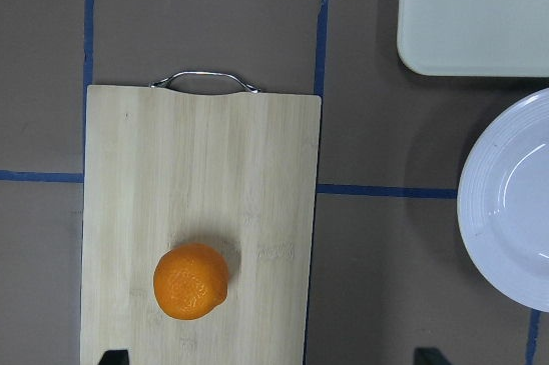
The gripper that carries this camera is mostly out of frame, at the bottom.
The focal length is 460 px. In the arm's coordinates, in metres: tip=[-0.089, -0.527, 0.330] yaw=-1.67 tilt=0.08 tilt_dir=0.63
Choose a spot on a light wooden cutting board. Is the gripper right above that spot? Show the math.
Light wooden cutting board: pixel (213, 170)
Going straight down, the gripper lands at: (263, 233)
Gap right in the picture ≈ -0.049 m
Gap up in the picture ≈ 0.066 m
Picture right, in the arm's axes = (cos(yaw), sin(yaw)) = (cos(-1.67), sin(-1.67)) = (-0.099, -0.995)
Picture up, in the arm's axes = (-sin(yaw), cos(yaw)) = (0.995, -0.099)
Move = gap right · picture right + gap up · picture up = -0.049 · (-0.099, -0.995) + 0.066 · (0.995, -0.099) = (0.071, 0.042) m
Goal = tip + move = (-0.089, -0.527) + (0.071, 0.042) = (-0.018, -0.485) m
Distance to move = √(0.071² + 0.042²) = 0.082 m
Lined up (within 0.02 m)? 0.082 ≥ 0.02, so no
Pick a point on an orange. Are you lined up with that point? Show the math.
Orange: pixel (191, 273)
Going straight down, the gripper lands at: (263, 233)
Gap right in the picture ≈ -0.065 m
Gap up in the picture ≈ -0.027 m
Picture right, in the arm's axes = (cos(yaw), sin(yaw)) = (cos(-1.67), sin(-1.67)) = (-0.099, -0.995)
Picture up, in the arm's axes = (-sin(yaw), cos(yaw)) = (0.995, -0.099)
Move = gap right · picture right + gap up · picture up = -0.065 · (-0.099, -0.995) + (-0.027) · (0.995, -0.099) = (-0.020, 0.067) m
Goal = tip + move = (-0.089, -0.527) + (-0.020, 0.067) = (-0.109, -0.460) m
Distance to move = √((-0.020)² + 0.067²) = 0.070 m
Lined up (within 0.02 m)? 0.070 ≥ 0.02, so no
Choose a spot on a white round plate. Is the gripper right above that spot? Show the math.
White round plate: pixel (503, 192)
Going straight down, the gripper lands at: (263, 233)
Gap right in the picture ≈ 0.239 m
Gap up in the picture ≈ 0.038 m
Picture right, in the arm's axes = (cos(yaw), sin(yaw)) = (cos(-1.67), sin(-1.67)) = (-0.099, -0.995)
Picture up, in the arm's axes = (-sin(yaw), cos(yaw)) = (0.995, -0.099)
Move = gap right · picture right + gap up · picture up = 0.239 · (-0.099, -0.995) + 0.038 · (0.995, -0.099) = (0.014, -0.242) m
Goal = tip + move = (-0.089, -0.527) + (0.014, -0.242) = (-0.075, -0.769) m
Distance to move = √(0.014² + (-0.242)²) = 0.242 m
Lined up (within 0.02 m)? 0.242 ≥ 0.02, so no
